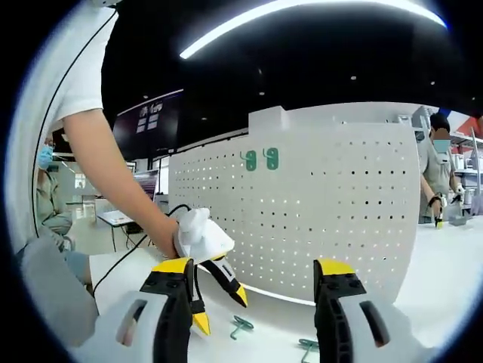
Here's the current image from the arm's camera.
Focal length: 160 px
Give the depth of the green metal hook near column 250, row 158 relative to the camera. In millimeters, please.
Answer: Its depth is about 347 mm.
